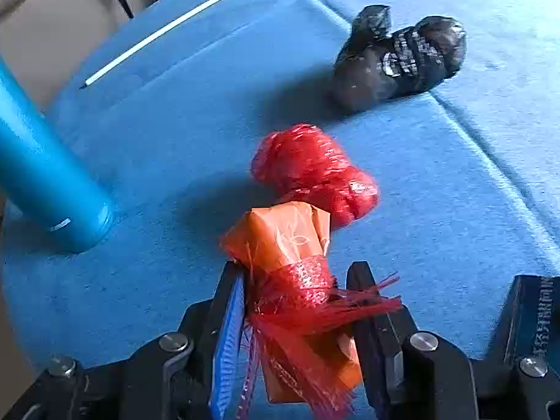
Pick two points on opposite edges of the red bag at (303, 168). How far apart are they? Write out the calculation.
Actual size ≈ 7.8 cm
Endpoints: (268, 135), (358, 219)
Size in the image = √((358 - 268)² + (219 - 135)²) = 123 px
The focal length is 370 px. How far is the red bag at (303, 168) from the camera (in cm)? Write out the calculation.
Depth = focal length × actual size / size in the image = 370 × 7.8 / 123 = 23.5 cm
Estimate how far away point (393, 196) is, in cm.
23.8
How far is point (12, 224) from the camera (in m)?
0.302
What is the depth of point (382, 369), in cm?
7.0
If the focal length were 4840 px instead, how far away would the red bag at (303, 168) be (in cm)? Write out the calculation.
Depth = focal length × actual size / size in the image = 4840 × 7.8 / 123 = 306.9 cm
